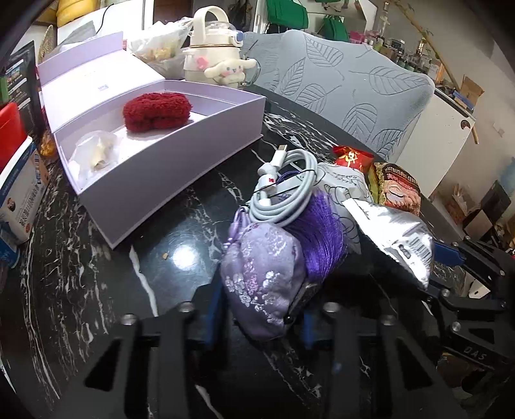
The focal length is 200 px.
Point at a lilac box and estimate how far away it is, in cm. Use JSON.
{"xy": [160, 162], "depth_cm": 13.4}
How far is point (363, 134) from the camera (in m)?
0.360
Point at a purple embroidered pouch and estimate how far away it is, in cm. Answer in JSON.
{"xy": [261, 268], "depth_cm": 8.7}
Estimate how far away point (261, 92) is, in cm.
40.7
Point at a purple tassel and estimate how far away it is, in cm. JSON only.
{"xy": [319, 231], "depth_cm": 10.3}
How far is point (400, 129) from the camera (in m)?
0.298
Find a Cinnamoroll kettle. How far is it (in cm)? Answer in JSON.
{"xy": [213, 61], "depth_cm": 22.5}
